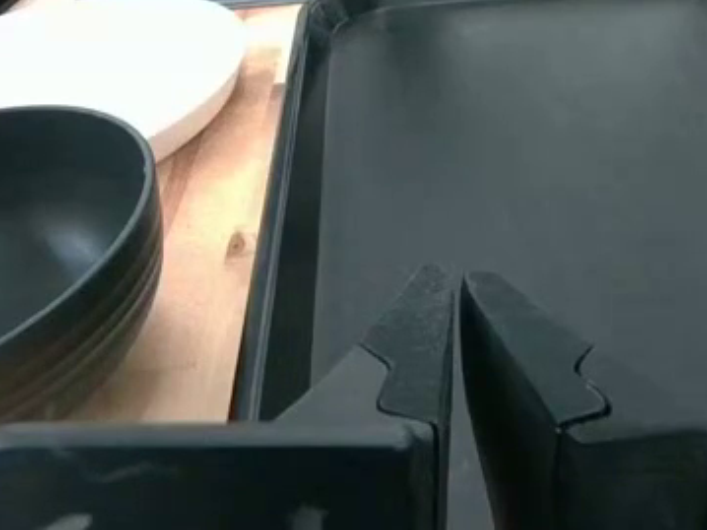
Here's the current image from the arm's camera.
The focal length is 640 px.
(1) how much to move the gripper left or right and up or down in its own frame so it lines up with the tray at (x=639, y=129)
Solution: Move 122 mm right and 37 mm down.
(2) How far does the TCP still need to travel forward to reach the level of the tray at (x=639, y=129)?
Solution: Around 244 mm forward.
